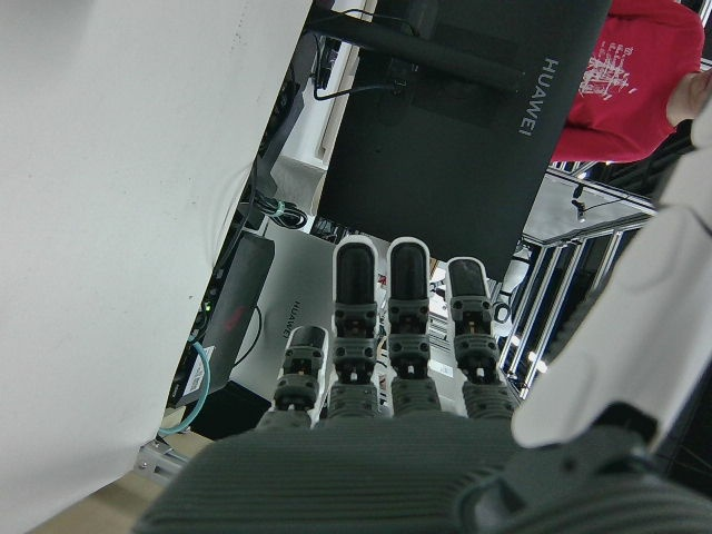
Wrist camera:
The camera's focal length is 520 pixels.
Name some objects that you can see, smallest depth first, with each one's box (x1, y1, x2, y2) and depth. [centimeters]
1. teal cable: [159, 337, 210, 436], 69.4 cm
2. coiled black cable: [254, 190, 307, 229], 75.9 cm
3. black computer monitor: [318, 0, 611, 279], 76.2 cm

